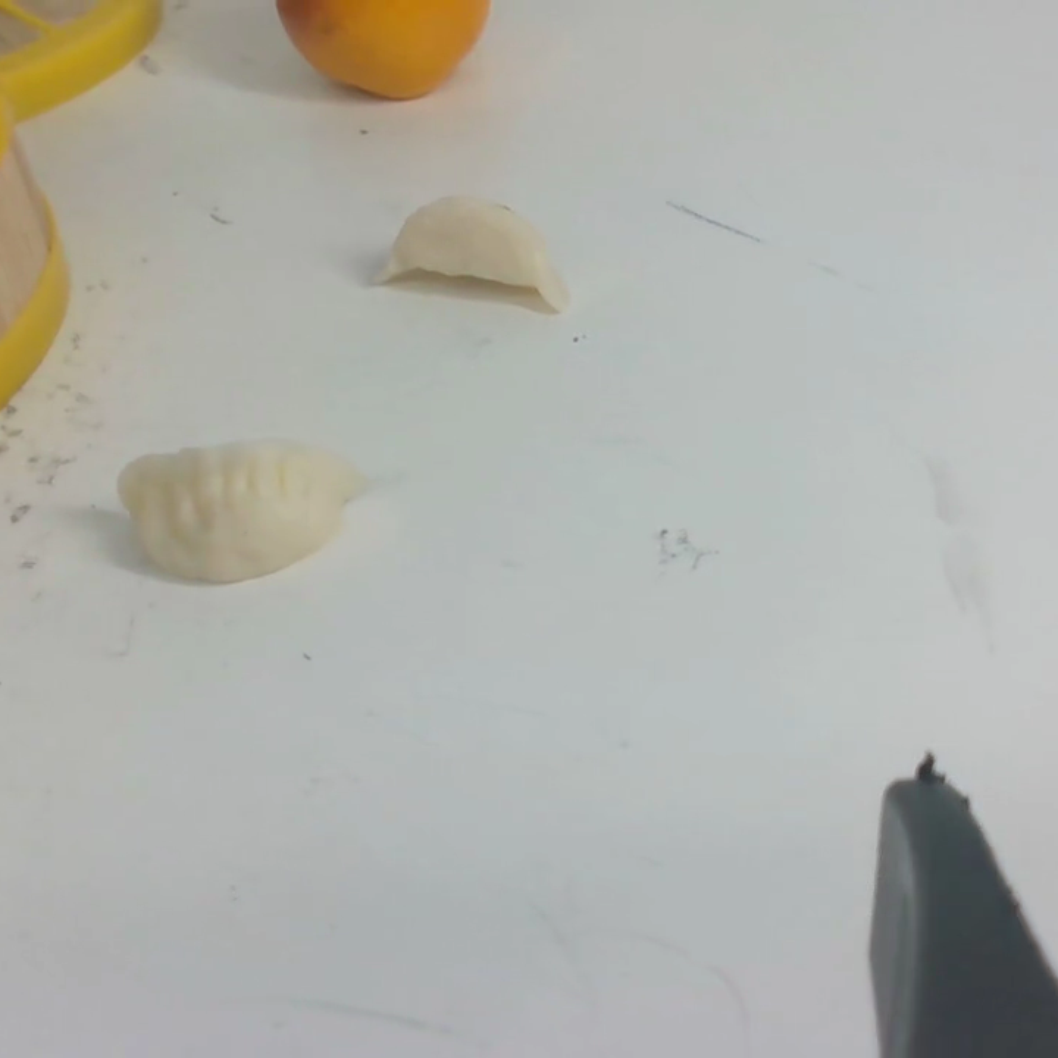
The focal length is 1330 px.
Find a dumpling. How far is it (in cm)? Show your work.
Location: (234, 504)
Opposite edges: (134, 525), (353, 497)
Size in pixels = √((353 − 134)² + (525 − 497)²) = 221 px
Physical size ≈ 5.2 cm
Distance from the camera = focal length × physical size / size in pixels = 1330 × 5.2 / 221 = 31.3 cm
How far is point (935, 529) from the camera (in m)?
0.315
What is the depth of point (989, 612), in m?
0.295
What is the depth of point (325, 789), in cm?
27.2
